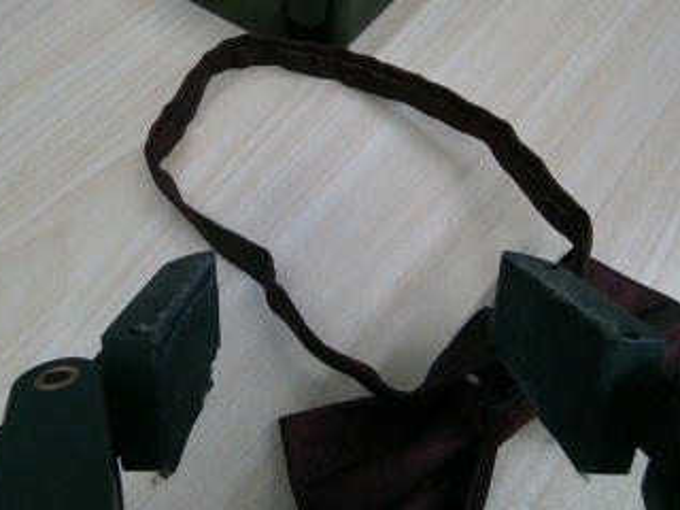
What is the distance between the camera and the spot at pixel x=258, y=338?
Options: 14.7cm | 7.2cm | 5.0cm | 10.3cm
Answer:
14.7cm
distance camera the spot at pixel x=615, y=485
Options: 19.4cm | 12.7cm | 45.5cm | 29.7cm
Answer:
12.7cm
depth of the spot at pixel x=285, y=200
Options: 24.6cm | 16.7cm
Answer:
16.7cm
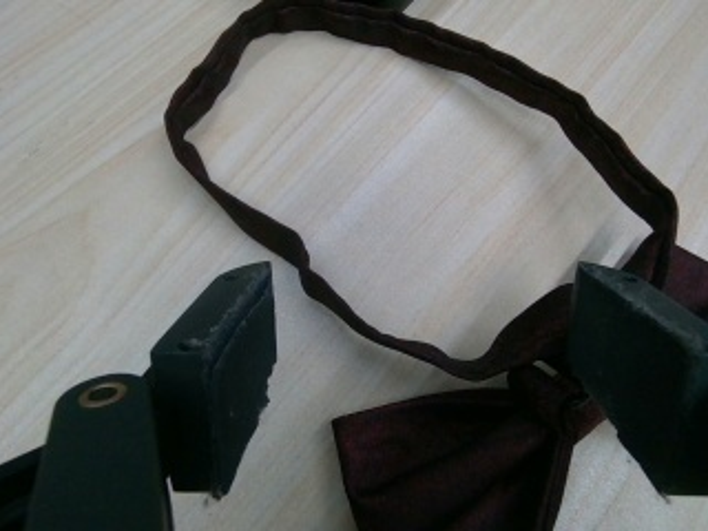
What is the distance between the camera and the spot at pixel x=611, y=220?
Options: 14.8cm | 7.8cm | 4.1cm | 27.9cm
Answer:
14.8cm
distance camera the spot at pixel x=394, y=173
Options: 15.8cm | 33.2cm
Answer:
15.8cm
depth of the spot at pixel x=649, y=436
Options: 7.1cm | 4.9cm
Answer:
7.1cm
